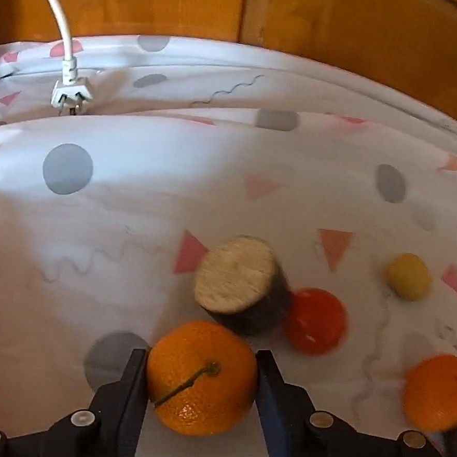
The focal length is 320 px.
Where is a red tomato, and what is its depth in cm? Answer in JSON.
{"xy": [315, 321], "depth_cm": 12.6}
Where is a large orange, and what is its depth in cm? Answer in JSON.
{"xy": [201, 384], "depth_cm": 9.3}
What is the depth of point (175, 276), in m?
0.150
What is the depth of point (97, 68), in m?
0.252
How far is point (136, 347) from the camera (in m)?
0.131
